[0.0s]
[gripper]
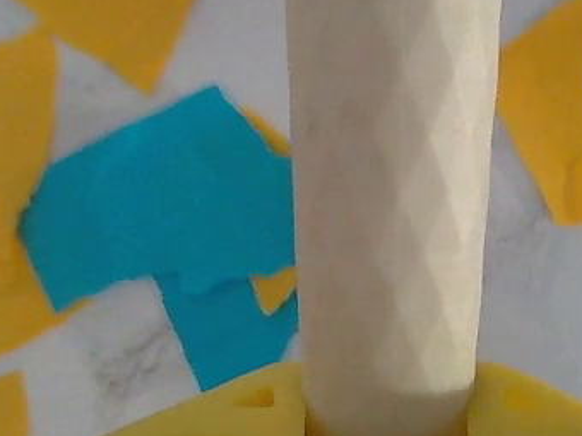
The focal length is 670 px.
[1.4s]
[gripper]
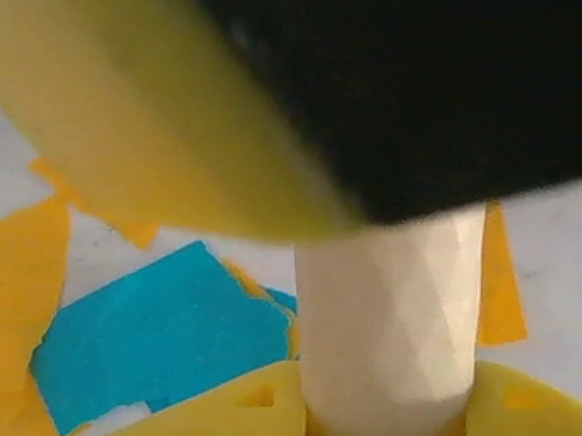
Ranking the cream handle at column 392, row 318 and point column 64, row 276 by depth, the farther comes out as point column 64, row 276.
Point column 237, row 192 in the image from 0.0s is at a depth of 0.203m.
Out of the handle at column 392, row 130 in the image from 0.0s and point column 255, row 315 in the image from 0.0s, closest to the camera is the handle at column 392, row 130 in the image from 0.0s.
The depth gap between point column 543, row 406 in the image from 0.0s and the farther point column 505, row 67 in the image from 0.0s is 0.113m.
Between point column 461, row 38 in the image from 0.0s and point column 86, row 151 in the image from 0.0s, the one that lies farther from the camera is point column 86, row 151 in the image from 0.0s.
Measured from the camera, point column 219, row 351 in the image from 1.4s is 0.248m away.
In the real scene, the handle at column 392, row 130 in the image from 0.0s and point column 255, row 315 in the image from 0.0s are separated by 0.140m, point to point.
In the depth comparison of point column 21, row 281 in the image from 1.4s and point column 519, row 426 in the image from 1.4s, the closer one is point column 519, row 426 in the image from 1.4s.
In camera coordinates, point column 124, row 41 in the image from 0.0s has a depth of 0.216m.
